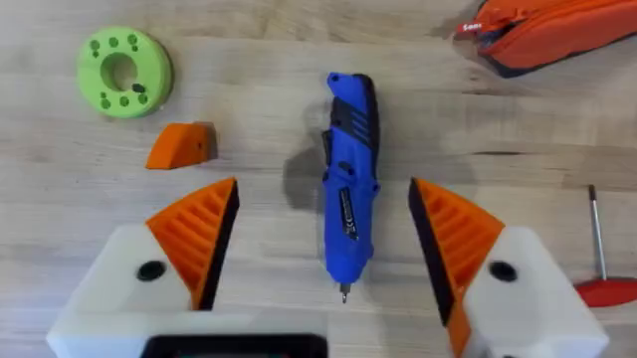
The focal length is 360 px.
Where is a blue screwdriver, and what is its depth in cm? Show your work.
Position in the image: (352, 134)
Edge pixels: (351, 75), (351, 286)
Apparent span = 286 - 75 = 211 px
Real span ~ 20.2 cm
Distance from the camera = focal length * real span / apparent span = 360 * 20.2 / 211 = 34.5 cm
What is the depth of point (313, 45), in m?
0.365
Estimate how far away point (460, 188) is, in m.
0.376
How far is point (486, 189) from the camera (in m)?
0.375
